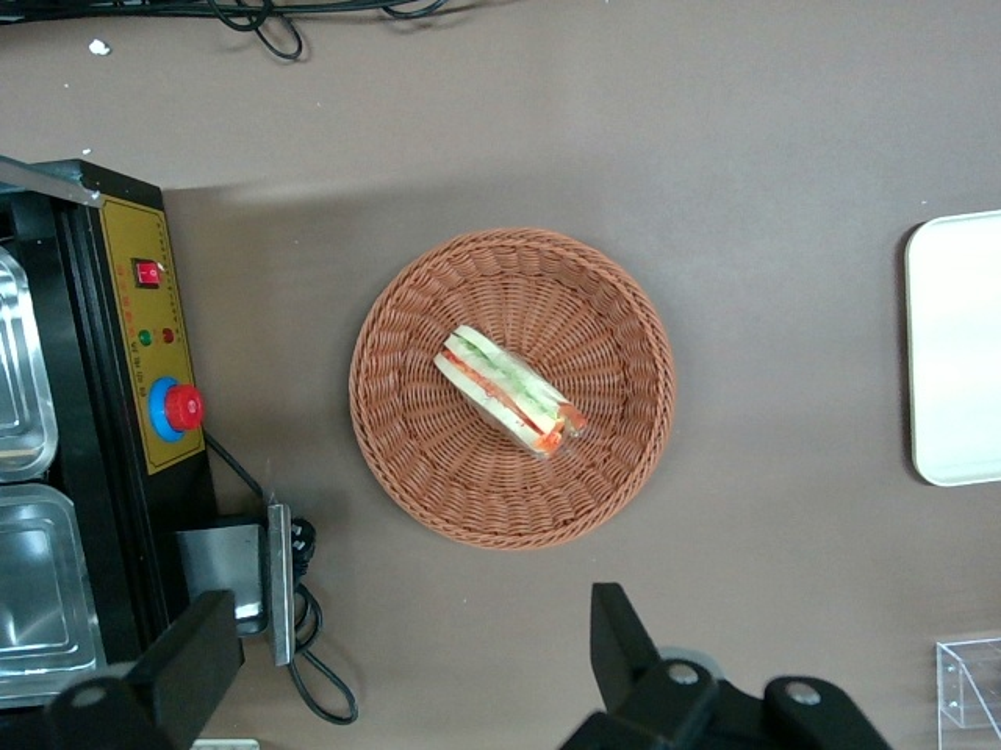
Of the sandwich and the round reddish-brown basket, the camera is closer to the sandwich.
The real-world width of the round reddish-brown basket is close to 29 cm.
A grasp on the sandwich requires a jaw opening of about 5 cm.
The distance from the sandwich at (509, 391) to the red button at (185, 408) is 29 cm.
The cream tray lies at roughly 59 cm from the camera.
